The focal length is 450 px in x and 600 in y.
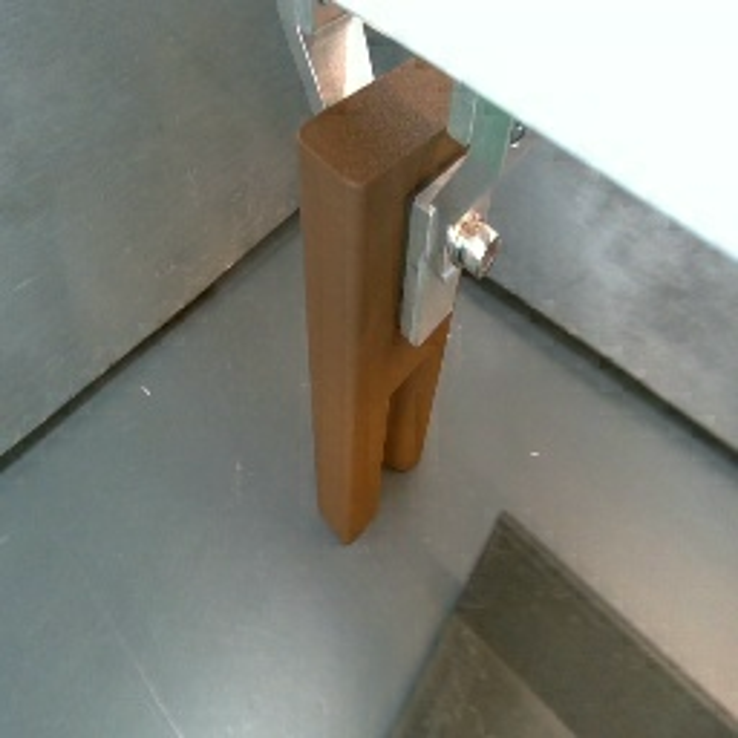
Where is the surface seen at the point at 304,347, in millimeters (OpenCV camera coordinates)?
(-35, -11, 279)

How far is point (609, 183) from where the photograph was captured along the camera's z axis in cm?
26.6

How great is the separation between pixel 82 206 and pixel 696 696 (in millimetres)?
328

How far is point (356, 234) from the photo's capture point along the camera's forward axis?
12.3 centimetres

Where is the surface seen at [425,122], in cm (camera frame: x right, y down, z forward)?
(1.8, -5.2, 12.5)

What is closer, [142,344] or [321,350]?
[321,350]

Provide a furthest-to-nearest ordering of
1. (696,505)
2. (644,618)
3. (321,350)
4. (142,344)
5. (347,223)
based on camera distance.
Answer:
(142,344)
(696,505)
(644,618)
(321,350)
(347,223)

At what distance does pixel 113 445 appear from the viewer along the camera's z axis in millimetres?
244

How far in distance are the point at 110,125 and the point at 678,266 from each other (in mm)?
328

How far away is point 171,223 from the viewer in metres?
0.279

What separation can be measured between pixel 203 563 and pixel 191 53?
0.235m

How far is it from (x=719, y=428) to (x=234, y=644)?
0.259 metres

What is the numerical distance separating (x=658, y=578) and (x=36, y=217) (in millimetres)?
345

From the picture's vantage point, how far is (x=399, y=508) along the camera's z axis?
229 mm

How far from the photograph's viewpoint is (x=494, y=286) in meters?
0.307

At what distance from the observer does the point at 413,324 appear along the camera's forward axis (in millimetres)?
150

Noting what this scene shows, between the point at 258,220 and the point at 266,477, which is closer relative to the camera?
the point at 266,477

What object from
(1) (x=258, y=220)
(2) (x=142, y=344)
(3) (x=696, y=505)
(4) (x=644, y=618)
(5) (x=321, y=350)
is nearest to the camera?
(5) (x=321, y=350)

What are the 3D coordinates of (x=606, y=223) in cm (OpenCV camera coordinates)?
(14.6, -6.6, 26.6)

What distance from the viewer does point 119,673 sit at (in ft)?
0.627

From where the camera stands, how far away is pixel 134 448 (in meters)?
0.243
